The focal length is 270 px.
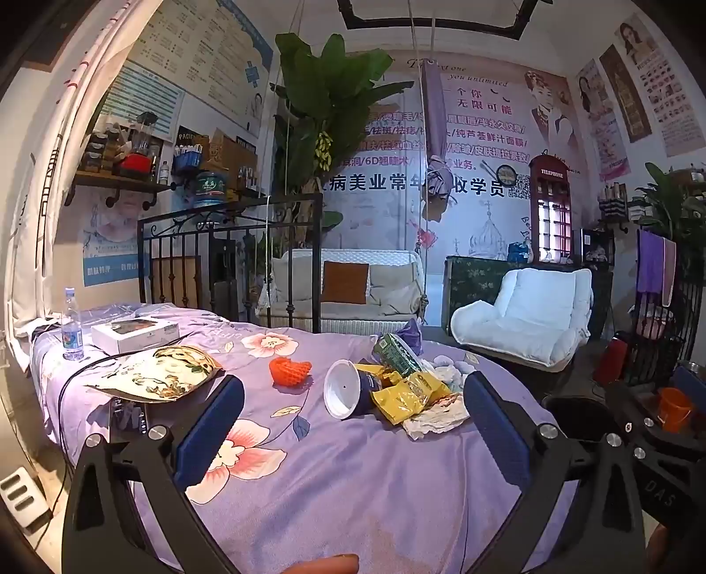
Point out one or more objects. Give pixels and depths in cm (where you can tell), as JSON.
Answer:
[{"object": "tipped dark blue paper cup", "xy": [349, 393]}, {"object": "green packet", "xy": [397, 353], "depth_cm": 48.8}, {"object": "flowered snack bag", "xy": [163, 371], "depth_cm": 35.2}, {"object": "orange foam net", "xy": [290, 370]}, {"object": "purple flowered bedspread", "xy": [336, 477], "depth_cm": 25.2}]

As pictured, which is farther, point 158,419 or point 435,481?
point 158,419

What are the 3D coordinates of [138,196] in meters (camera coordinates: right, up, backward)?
(-1.503, 0.698, -1.344)

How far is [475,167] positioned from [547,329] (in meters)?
1.992

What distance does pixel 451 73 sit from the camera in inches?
92.20

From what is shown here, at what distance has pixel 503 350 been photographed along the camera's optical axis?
1.240 m

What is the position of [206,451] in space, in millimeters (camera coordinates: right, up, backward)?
(-50, -52, -70)

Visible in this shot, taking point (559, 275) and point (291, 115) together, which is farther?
point (291, 115)

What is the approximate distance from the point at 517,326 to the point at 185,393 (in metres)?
1.639

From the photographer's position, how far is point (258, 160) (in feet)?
9.119

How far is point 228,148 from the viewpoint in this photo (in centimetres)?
219.3

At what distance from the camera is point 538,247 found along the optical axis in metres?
2.407

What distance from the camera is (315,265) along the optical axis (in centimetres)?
113.5

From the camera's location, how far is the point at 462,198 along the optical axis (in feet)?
8.548

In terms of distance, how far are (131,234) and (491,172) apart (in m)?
3.371

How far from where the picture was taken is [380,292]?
2030 mm

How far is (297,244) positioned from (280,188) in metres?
0.699

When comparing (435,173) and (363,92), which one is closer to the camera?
(363,92)
